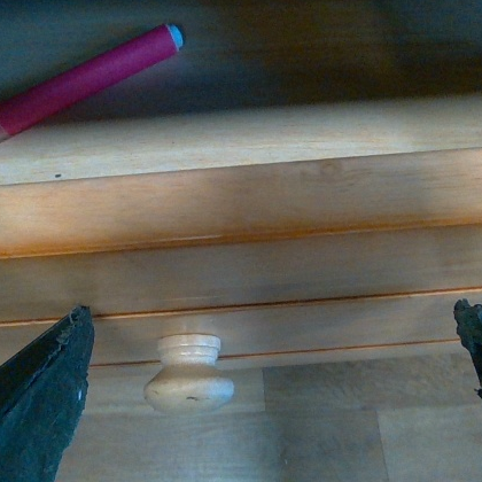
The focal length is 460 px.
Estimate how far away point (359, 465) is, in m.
0.401
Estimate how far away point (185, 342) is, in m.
0.119
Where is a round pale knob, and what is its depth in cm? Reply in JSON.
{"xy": [189, 372], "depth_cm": 11.5}
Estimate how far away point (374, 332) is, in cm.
12.4
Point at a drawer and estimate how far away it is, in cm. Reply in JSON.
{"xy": [233, 208], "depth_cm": 7.5}
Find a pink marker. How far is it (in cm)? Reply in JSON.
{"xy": [55, 95], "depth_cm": 20.4}
